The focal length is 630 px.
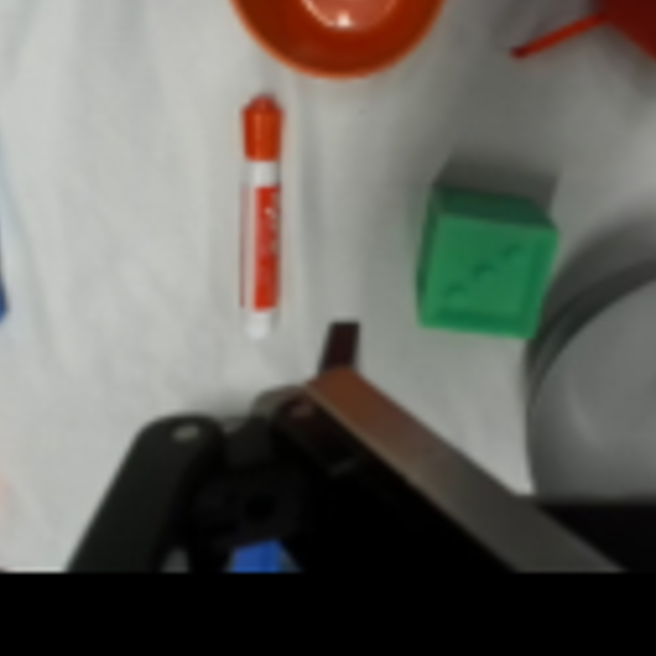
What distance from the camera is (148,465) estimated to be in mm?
100

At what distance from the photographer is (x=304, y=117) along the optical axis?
0.305 meters

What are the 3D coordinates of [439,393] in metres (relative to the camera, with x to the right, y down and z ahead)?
(0.065, 0.037, 0.363)

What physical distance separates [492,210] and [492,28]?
0.290 ft

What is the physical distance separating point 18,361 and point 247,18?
0.804 feet

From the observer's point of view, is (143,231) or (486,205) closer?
(486,205)

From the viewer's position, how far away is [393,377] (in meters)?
0.361

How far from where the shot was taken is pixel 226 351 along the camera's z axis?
0.362m

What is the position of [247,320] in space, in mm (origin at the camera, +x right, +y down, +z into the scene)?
(-41, -5, 334)

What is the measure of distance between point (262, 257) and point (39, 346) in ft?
0.459

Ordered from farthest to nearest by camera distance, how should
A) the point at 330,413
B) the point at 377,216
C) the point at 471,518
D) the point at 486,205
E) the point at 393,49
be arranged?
the point at 377,216, the point at 486,205, the point at 393,49, the point at 330,413, the point at 471,518

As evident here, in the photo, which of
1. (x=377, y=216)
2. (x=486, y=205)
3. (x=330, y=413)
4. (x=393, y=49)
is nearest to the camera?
(x=330, y=413)

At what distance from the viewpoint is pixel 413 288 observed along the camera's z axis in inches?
13.30

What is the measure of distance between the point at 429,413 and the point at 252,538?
0.887ft

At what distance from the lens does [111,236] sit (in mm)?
340

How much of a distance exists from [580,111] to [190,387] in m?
0.259

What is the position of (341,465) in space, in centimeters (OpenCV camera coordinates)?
(0.2, 2.1, 9.9)

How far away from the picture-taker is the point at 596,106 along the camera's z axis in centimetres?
28.9

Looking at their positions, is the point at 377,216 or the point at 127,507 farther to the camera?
the point at 377,216

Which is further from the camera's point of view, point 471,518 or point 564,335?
point 564,335

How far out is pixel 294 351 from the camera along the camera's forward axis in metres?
0.359

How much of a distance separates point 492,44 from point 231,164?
0.142 m

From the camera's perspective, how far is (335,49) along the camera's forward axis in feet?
0.867
